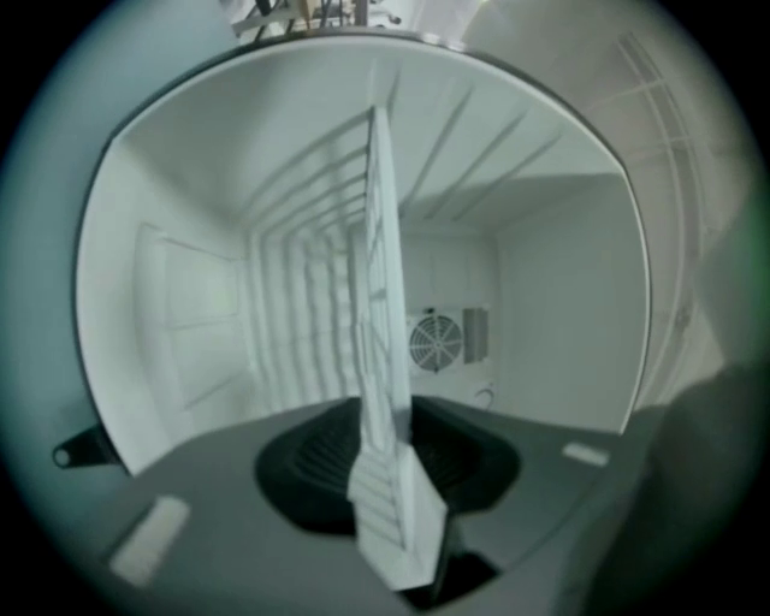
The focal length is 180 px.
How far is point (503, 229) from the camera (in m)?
0.238
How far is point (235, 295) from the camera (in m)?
0.160
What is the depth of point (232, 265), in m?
0.156
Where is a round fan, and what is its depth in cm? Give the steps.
Position in the image: (430, 344)
Endpoints: (416, 365), (453, 320)
Span in pixels = sqrt((453 - 416)^2 + (365 - 320)^2) = 58 px
True span: about 8.5 cm
Distance = focal length * true span / span in pixels = 180 * 8.5 / 58 = 26.4 cm
